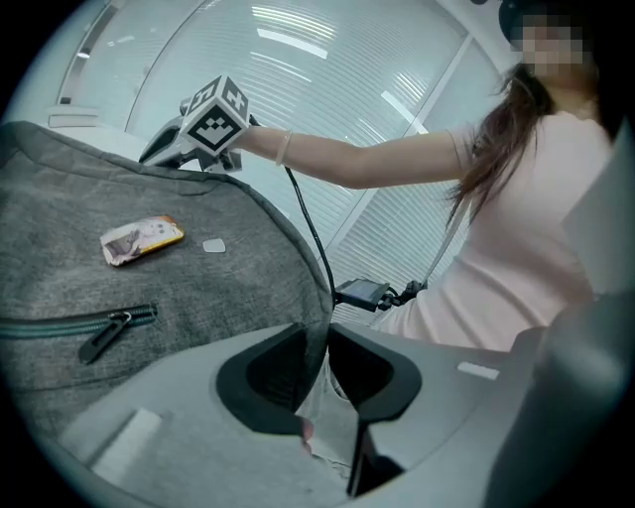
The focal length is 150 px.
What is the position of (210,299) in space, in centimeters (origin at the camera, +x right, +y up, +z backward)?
(-7.9, -3.5, -9.5)

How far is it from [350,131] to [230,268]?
1.839 ft

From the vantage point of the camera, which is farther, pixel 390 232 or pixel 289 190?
pixel 390 232

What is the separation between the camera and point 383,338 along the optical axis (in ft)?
0.251

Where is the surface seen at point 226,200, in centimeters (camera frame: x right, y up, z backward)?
(-12.7, 7.4, -18.7)

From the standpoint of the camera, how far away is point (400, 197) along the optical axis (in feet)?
1.794

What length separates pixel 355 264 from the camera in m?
0.681

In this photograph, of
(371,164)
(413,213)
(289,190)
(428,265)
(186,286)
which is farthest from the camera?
(428,265)

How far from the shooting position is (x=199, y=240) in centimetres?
12.9

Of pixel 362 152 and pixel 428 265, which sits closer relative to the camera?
pixel 362 152

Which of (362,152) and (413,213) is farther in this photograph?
(413,213)

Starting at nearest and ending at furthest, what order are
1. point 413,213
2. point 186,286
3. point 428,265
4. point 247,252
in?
point 186,286
point 247,252
point 413,213
point 428,265

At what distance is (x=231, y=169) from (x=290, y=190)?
287 millimetres

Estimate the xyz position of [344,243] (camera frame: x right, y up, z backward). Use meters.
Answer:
(0.119, 0.039, -0.624)

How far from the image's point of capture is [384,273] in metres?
0.729

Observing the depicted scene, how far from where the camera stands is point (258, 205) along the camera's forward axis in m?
0.204

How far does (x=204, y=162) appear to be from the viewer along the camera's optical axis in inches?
7.66

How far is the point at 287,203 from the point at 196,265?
1.526 ft

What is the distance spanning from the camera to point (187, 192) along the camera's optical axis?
0.153 m

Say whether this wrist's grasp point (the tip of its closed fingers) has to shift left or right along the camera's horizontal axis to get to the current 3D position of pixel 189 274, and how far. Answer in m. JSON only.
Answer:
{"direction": "left", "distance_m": 0.109}

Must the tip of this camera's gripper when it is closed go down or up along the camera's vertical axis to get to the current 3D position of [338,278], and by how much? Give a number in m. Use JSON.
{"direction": "down", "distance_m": 0.070}

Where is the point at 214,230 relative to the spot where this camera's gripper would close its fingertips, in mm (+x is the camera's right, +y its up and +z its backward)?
(-122, 78, -38)

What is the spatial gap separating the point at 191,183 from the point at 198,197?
3.9cm

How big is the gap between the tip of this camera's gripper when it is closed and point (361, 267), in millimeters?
619

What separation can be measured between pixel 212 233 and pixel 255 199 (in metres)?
0.090

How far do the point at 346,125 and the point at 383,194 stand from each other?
11.36 inches

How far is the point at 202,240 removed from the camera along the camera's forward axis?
13.1cm
